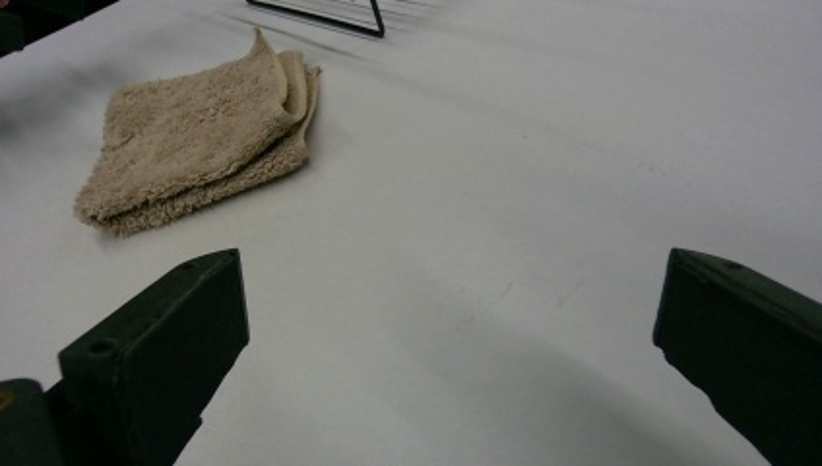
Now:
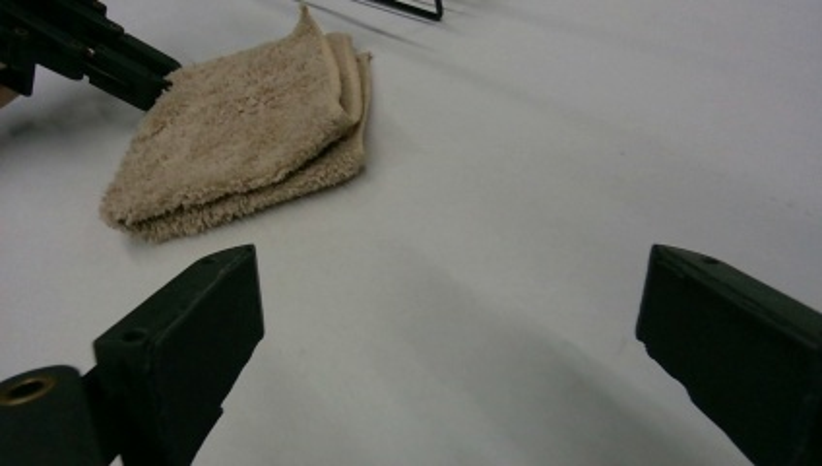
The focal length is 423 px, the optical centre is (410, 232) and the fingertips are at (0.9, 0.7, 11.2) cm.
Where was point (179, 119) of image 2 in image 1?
[146, 130]
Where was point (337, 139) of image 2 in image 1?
[281, 135]
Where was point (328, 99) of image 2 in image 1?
[273, 103]
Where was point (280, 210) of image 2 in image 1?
[234, 200]
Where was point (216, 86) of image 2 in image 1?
[180, 101]
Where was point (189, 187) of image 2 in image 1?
[152, 183]
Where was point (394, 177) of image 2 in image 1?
[337, 169]
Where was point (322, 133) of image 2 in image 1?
[266, 129]
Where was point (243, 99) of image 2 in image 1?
[203, 110]
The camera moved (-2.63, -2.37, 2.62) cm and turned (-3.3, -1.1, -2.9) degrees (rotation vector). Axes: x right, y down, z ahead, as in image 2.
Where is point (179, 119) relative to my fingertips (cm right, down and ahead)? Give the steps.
In image 1: (146, 130)
Lens distortion: small
With the camera's turn undone = (146, 130) rotated by (3.3, 1.1, 2.9) degrees = (159, 92)
Parallax in y = 92 − 119 = -27 px
Pixels from centre = 92 − 232 = -140 px
Depth = (focal length × move down − pixels from centre × move ahead) ÷ parallax = (423 × (-2.37) − (-140) × 2.62) ÷ (-27) = (-1002.51 − (-366.8)) ÷ (-27) = -635.71 ÷ (-27) = 23.5 cm
Right of the camera = (x − centre x) × depth ÷ focal length = (179 − 410) × 23.5 ÷ 423 = -12.8 cm
Down from the camera = (y − centre y) × depth ÷ focal length = (119 − 232) × 23.5 ÷ 423 = -6.3 cm
From the fingertips = (right, down, depth) − fingertips = (-12.8, -6.3, 23.5) − (0.9, 0.7, 11.2) = (-13.7, -7.0, 12.3) cm
Between the fingers? no
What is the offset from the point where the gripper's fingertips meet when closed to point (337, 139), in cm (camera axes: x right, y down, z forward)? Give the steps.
In image 1: (281, 135)
Lens distortion: small
With the camera's turn undone = (281, 135) rotated by (3.3, 1.1, 2.9) degrees = (294, 103)
Parallax in x = 294 − 337 = -43 px
Pixels from centre = 294 − 410 = -116 px
Depth = (focal length × move right − pixels from centre × move ahead) ÷ parallax = (423 × (-2.63) − (-116) × 2.62) ÷ (-43) = (-1112.49 − (-303.92)) ÷ (-43) = -808.57 ÷ (-43) = 18.8 cm
Right of the camera = (x − centre x) × depth ÷ focal length = (337 − 410) × 18.8 ÷ 423 = -3.2 cm
Down from the camera = (y − centre y) × depth ÷ focal length = (139 − 232) × 18.8 ÷ 423 = -4.1 cm
From the fingertips = (right, down, depth) − fingertips = (-3.2, -4.1, 18.8) − (0.9, 0.7, 11.2) = (-4.1, -4.8, 7.6) cm
Between the fingers? no
